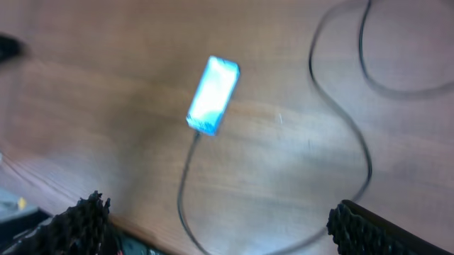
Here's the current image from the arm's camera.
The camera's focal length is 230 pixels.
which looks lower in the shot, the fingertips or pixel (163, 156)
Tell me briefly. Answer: In the shot, the fingertips appear lower than pixel (163, 156).
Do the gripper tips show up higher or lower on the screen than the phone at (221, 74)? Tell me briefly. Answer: The gripper tips are lower in the camera image.
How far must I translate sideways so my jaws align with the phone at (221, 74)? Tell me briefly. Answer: From here, 1.0 cm left.
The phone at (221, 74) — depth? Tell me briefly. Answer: 50.2 cm from the camera.
